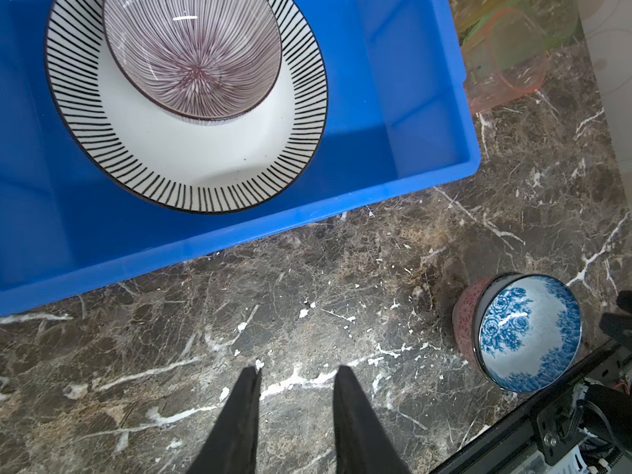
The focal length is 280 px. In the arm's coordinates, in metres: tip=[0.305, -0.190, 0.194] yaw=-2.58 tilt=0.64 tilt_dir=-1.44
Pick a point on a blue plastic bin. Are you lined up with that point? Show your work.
Blue plastic bin: at (46, 232)
Going straight down, the gripper lands at: (235, 303)
Gap right in the image ≈ -0.140 m
Gap up in the image ≈ 0.059 m
Image right, in the arm's axes = (cos(yaw), sin(yaw)) = (cos(-2.58), sin(-2.58)) = (-0.846, -0.533)
Image up, in the arm's axes = (-sin(yaw), cos(yaw)) = (0.533, -0.846)
Move = gap right × image right + gap up × image up = -0.140 × (-0.846, -0.533) + 0.059 × (0.533, -0.846) = (0.150, 0.025) m
New position = tip + move = (0.305, -0.190) + (0.150, 0.025) = (0.455, -0.165) m
Length of the move = √(0.150² + 0.025²) = 0.152 m
Lined up (within 0.02 m)? 0.152 ≥ 0.02, so no
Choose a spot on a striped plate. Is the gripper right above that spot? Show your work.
Striped plate: at (209, 168)
Going straight down, the gripper lands at: (235, 303)
Gap right in the image ≈ -0.028 m
Gap up in the image ≈ 0.112 m
Image right, in the arm's axes = (cos(yaw), sin(yaw)) = (cos(-2.58), sin(-2.58)) = (-0.846, -0.533)
Image up, in the arm's axes = (-sin(yaw), cos(yaw)) = (0.533, -0.846)
Move = gap right × image right + gap up × image up = -0.028 × (-0.846, -0.533) + 0.112 × (0.533, -0.846) = (0.083, -0.080) m
New position = tip + move = (0.305, -0.190) + (0.083, -0.080) = (0.388, -0.270) m
Length of the move = √(0.083² + (-0.080)²) = 0.115 m
Lined up (within 0.02 m)? 0.115 ≥ 0.02, so no
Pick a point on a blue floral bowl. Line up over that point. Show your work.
Blue floral bowl: at (530, 327)
Going straight down, the gripper lands at: (235, 303)
Gap right in the image ≈ 0.336 m
Gap up in the image ≈ -0.037 m
Image right, in the arm's axes = (cos(yaw), sin(yaw)) = (cos(-2.58), sin(-2.58)) = (-0.846, -0.533)
Image up, in the arm's axes = (-sin(yaw), cos(yaw)) = (0.533, -0.846)
Move = gap right × image right + gap up × image up = 0.336 × (-0.846, -0.533) + (-0.037) × (0.533, -0.846) = (-0.304, -0.148) m
New position = tip + move = (0.305, -0.190) + (-0.304, -0.148) = (0.001, -0.338) m
Length of the move = √((-0.304)² + (-0.148)²) = 0.338 m
Lined up before the move (within 0.02 m)? 0.338 ≥ 0.02, so no
